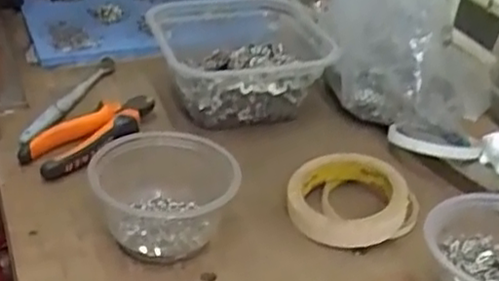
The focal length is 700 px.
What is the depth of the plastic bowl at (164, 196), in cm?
55.9
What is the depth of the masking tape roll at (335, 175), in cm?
59.8
